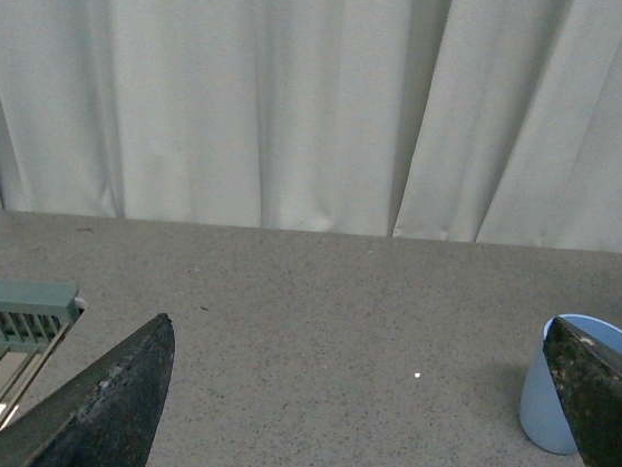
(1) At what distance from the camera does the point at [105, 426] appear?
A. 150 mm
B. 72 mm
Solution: B
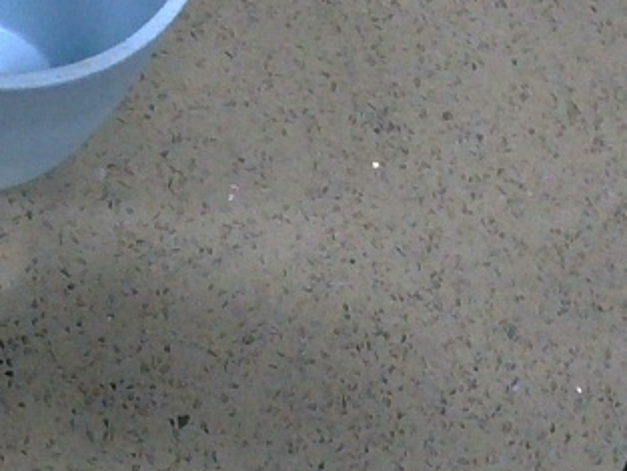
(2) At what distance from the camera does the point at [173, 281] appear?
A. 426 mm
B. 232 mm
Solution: B
